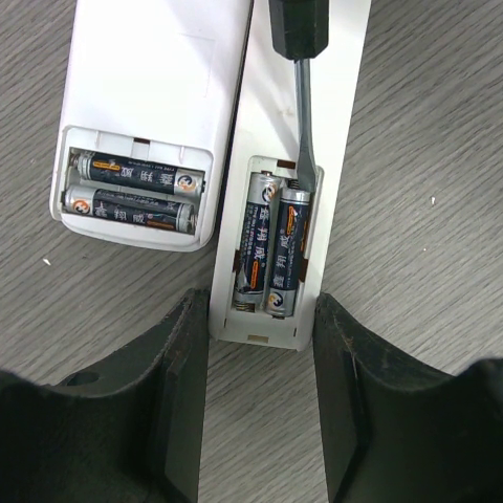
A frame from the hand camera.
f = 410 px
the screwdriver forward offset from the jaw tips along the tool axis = 14 millimetres
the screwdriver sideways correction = right: 10 millimetres
